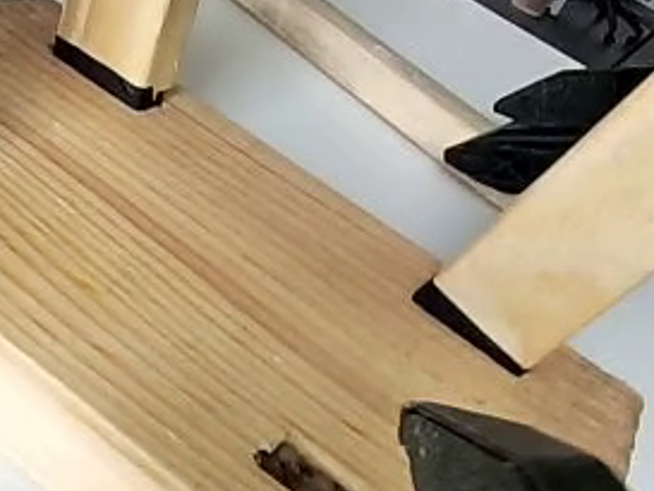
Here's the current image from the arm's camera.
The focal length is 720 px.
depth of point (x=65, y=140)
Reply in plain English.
The distance from the camera to point (x=65, y=140) is 22.2 cm.
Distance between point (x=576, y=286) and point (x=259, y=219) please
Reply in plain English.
The distance from point (x=576, y=286) to point (x=259, y=219) is 9.3 cm.
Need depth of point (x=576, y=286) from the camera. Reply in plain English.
The depth of point (x=576, y=286) is 22.6 cm.
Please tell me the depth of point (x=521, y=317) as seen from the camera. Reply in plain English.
The depth of point (x=521, y=317) is 23.3 cm.
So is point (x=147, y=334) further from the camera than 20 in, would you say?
No
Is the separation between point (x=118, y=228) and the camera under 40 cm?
Yes
